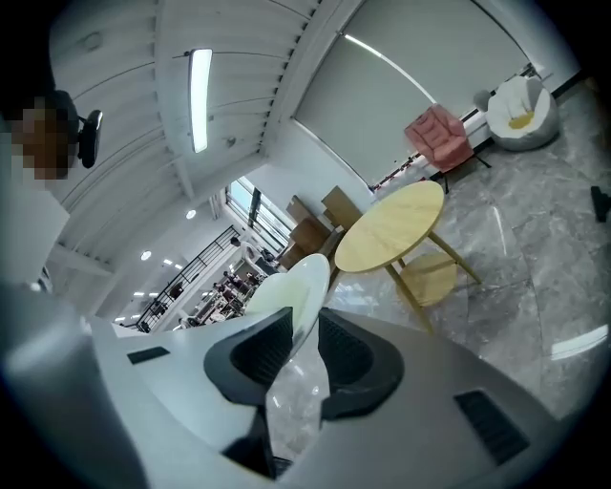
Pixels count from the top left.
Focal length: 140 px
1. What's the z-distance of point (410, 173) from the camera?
1.59 m
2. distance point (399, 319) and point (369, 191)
2.15 m
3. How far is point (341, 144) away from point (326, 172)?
0.57 m
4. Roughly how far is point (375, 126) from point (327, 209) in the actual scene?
1.85 m
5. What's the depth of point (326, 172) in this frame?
2.60 m
